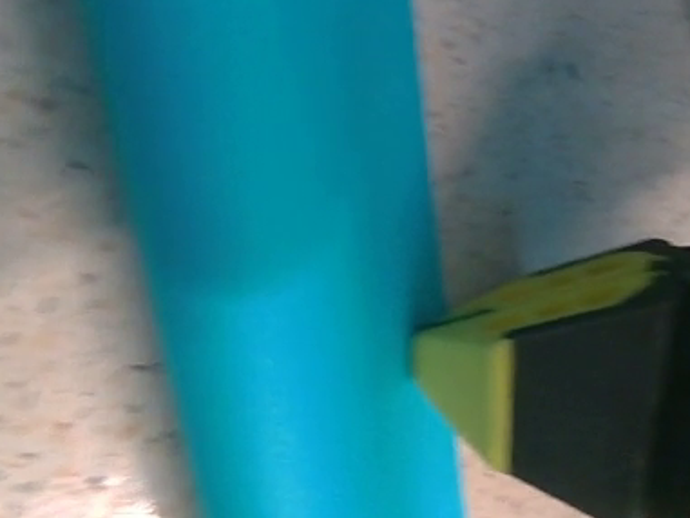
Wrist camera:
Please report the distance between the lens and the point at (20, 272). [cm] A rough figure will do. 13 cm
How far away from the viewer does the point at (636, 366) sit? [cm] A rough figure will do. 14 cm
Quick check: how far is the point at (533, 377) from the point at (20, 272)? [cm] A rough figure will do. 11 cm
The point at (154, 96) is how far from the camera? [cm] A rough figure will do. 13 cm
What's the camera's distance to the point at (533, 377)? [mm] 155 mm
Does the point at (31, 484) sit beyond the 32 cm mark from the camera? nope
